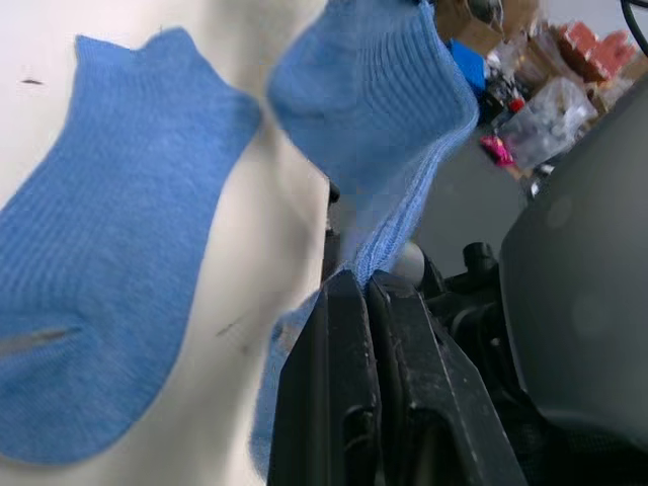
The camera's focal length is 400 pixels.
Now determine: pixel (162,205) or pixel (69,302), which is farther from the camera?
Pixel (162,205)
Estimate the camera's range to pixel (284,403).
About 6.1 cm
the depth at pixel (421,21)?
About 13.3 cm
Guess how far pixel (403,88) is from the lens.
About 14.2 cm
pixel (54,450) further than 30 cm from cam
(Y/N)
N
